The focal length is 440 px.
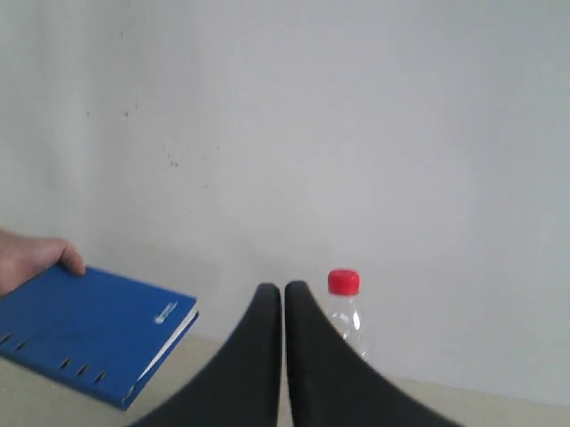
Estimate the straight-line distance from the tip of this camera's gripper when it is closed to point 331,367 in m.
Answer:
0.045

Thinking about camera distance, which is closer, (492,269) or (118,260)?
(492,269)

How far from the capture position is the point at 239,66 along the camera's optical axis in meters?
0.720

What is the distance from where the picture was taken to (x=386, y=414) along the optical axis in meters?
0.061

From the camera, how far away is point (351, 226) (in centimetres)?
69.1

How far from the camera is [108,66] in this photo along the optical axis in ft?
2.681

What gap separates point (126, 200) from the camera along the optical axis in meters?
0.845

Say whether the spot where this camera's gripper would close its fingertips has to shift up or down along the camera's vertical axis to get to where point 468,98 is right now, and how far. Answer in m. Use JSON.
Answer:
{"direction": "up", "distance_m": 0.166}

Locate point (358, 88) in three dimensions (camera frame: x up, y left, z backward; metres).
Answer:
(0.158, -0.111, -0.655)

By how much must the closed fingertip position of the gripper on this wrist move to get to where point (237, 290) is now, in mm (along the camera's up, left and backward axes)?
(-137, 84, -664)

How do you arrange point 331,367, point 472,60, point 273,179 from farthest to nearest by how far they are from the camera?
point 273,179
point 472,60
point 331,367

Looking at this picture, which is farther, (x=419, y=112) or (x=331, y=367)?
(x=419, y=112)

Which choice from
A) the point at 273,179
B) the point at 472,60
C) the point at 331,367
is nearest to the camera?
the point at 331,367

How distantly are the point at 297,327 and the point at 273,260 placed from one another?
66.3 centimetres

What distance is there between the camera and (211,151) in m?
0.763

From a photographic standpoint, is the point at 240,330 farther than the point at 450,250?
No

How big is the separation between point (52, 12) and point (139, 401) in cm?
71.9

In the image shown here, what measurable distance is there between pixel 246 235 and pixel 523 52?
491mm

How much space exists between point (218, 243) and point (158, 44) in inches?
14.29

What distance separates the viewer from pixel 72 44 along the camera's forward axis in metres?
0.841

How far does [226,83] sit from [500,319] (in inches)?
21.73

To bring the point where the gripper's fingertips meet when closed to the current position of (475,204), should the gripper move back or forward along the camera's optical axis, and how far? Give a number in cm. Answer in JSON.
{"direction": "forward", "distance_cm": 50.0}

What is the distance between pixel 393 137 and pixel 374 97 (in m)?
0.065

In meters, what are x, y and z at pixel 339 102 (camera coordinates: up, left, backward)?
(0.140, -0.085, -0.668)

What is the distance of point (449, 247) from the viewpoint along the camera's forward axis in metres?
0.641

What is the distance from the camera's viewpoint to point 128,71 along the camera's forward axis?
0.802 m

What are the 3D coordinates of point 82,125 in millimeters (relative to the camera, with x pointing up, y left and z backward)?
(134, 391, -860)
